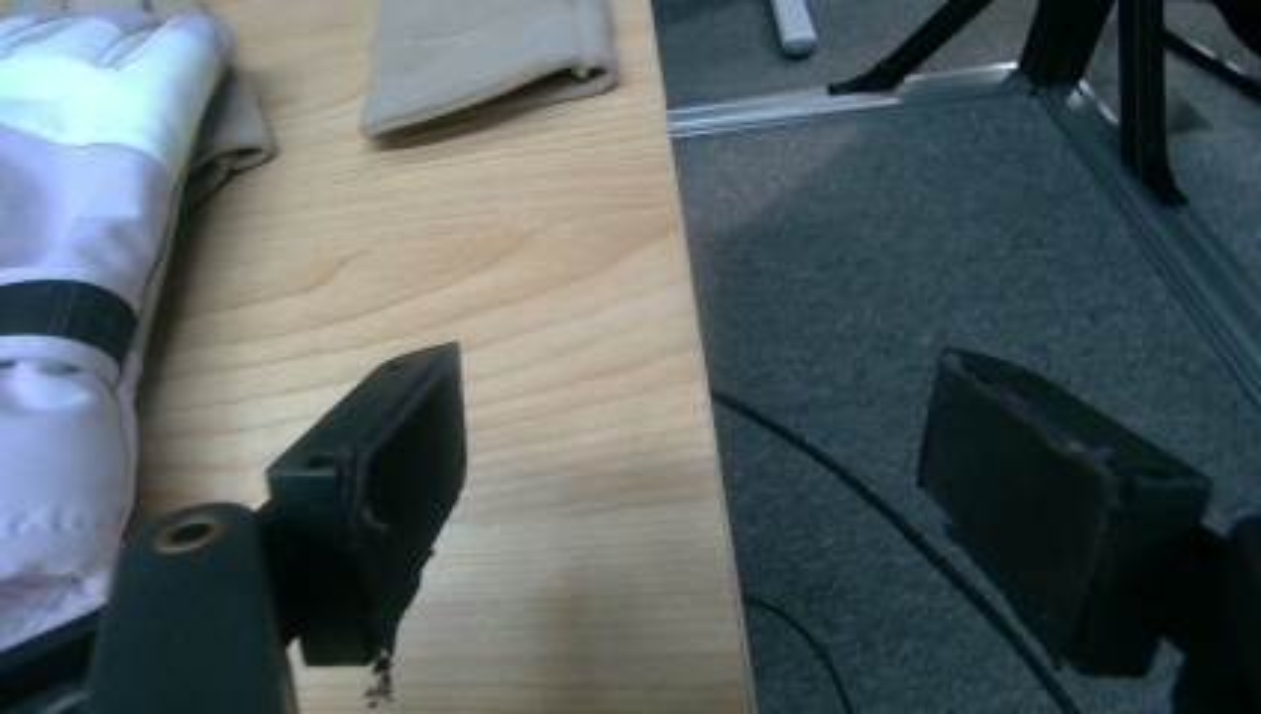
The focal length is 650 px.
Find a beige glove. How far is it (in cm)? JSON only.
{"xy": [465, 52], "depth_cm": 23.0}
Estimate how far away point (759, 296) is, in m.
0.958
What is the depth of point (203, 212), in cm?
20.8
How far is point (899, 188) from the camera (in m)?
1.057
